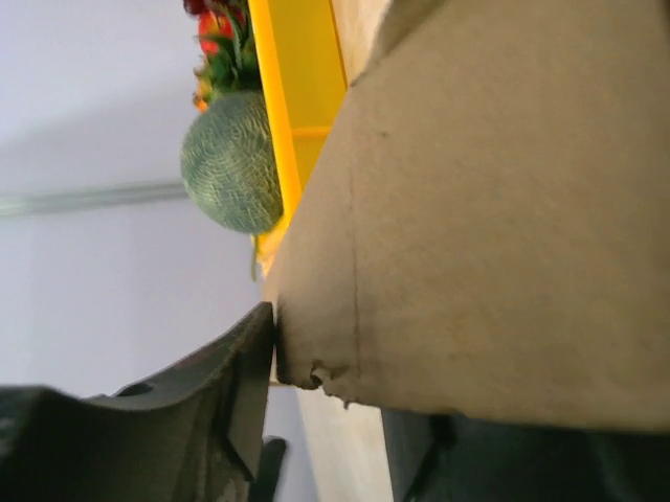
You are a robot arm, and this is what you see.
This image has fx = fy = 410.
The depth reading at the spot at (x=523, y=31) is 6.2cm.
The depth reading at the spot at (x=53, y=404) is 3.3cm.
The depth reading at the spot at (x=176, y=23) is 57.5cm.
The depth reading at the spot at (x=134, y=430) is 4.4cm.
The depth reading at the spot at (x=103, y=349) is 78.0cm.
